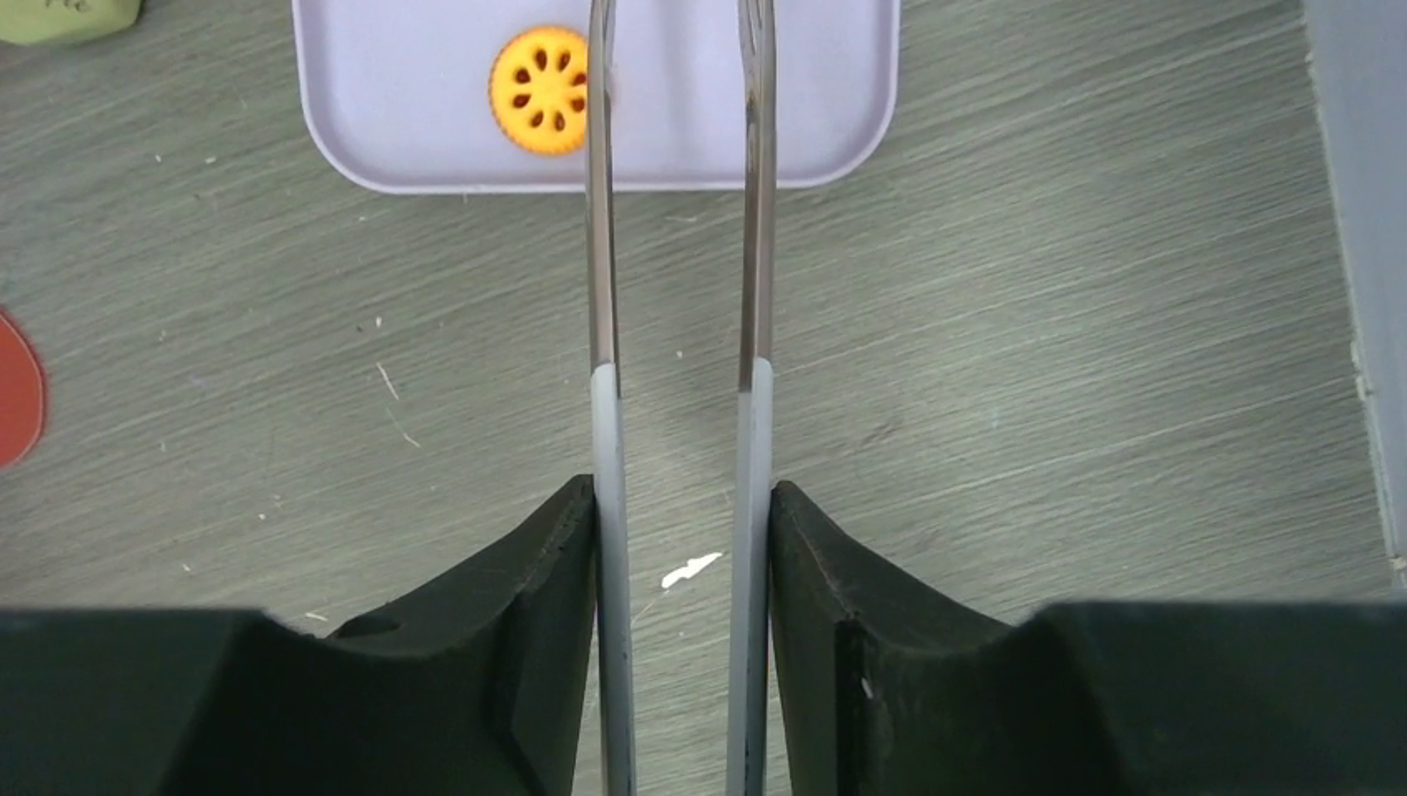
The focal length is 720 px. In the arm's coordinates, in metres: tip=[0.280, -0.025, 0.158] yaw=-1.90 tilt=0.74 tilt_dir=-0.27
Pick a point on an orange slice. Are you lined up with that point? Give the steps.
Orange slice: pixel (541, 90)
Spot straight below the gripper: (704, 402)
Gap right in the picture ≈ -0.061 m
Gap up in the picture ≈ 0.119 m
Picture right, in the arm's axes = (cos(yaw), sin(yaw)) = (cos(-1.90), sin(-1.90)) = (-0.323, -0.946)
Picture up, in the arm's axes = (-sin(yaw), cos(yaw)) = (0.946, -0.323)
Move = gap right * picture right + gap up * picture up = -0.061 * (-0.323, -0.946) + 0.119 * (0.946, -0.323) = (0.132, 0.019) m
Goal = tip + move = (0.280, -0.025) + (0.132, 0.019) = (0.412, -0.006) m
Length of the move = sqrt(0.132^2 + 0.019^2) = 0.133 m
Lined up (within 0.02 m)? 0.133 >= 0.02, so no
